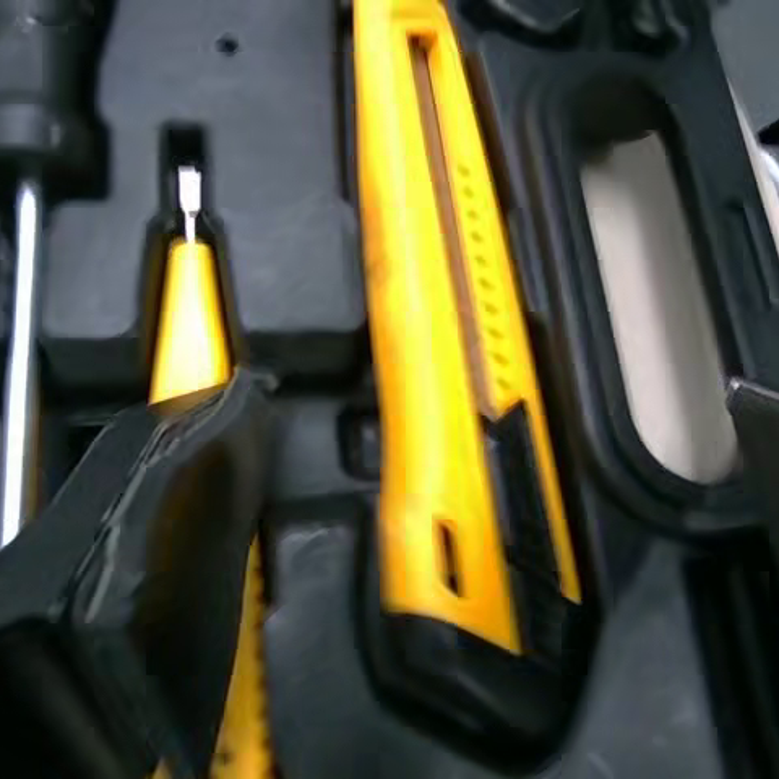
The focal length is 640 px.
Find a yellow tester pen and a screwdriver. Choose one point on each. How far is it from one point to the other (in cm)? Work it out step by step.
Yellow tester pen: at (477, 568), depth ~ 9.8 cm
Screwdriver: at (26, 137), depth ~ 11.4 cm
Difference across the image ~ 10.9 cm
Depth difference = 11.4 - 9.8 = 1.6 cm
Distance = sqrt(difference across the image**2 + depth difference**2) = sqrt(10.9**2 + 1.6**2) = 11.0 cm
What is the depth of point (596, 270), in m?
0.123
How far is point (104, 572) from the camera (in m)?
0.056
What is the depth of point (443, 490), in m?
0.101
